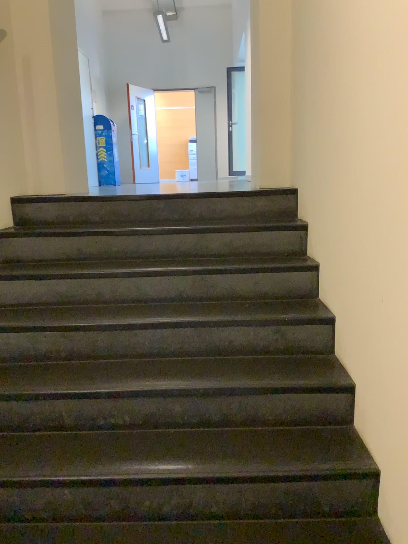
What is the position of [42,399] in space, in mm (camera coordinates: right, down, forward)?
(-606, 504, 1713)

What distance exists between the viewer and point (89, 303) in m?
2.12

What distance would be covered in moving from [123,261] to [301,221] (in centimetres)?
100

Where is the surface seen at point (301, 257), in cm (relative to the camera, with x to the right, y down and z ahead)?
(50, -5, 232)

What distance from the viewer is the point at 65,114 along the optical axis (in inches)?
118

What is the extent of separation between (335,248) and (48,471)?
1.33m

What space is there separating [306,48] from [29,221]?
1.76 metres

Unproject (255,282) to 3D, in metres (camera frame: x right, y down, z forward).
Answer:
(0.25, 0.08, 2.16)

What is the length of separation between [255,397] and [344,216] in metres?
0.75

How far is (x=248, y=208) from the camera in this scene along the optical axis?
260cm

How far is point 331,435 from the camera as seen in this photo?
1.61m

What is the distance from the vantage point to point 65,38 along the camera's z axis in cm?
297

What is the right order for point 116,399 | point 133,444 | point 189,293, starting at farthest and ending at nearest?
point 189,293 → point 116,399 → point 133,444

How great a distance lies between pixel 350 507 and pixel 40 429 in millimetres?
1118

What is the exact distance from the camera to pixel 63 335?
1.94m

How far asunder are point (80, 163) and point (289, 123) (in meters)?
1.47

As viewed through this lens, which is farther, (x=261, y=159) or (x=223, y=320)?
(x=261, y=159)

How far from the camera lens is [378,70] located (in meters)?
1.30

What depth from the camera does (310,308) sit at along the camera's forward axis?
2039 millimetres

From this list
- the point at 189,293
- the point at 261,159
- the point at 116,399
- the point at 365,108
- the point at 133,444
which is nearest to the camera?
the point at 365,108

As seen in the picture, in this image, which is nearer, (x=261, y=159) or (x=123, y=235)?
(x=123, y=235)

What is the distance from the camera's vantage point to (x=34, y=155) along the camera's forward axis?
2.76 metres
